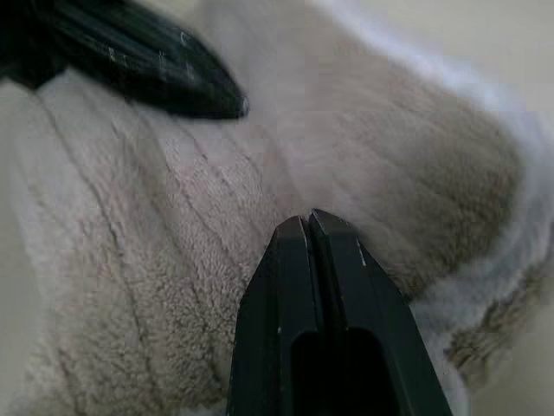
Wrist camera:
Find the real distance, not the image one, between the ribbed towel at pixel column 407, row 165 and point column 71, row 39.
Options: 35 mm | 63 mm | 111 mm | 197 mm
-> 111 mm
From the camera, how far is point column 199, row 304?
Options: 49 mm | 79 mm
-> 79 mm
How far would I have to move to get from point column 509, row 215 to point column 228, row 272 in a straight line?
Options: 39 mm | 65 mm
-> 65 mm
depth of the ribbed towel at pixel column 407, row 165
Options: 87 mm | 142 mm
-> 87 mm
Depth-wise, which is further back, point column 71, row 39 or point column 228, row 272?
Options: point column 228, row 272 | point column 71, row 39
-> point column 71, row 39
Check the photo: how much farther is point column 55, row 18 than point column 467, row 301?
Options: 85 mm | 39 mm
-> 39 mm
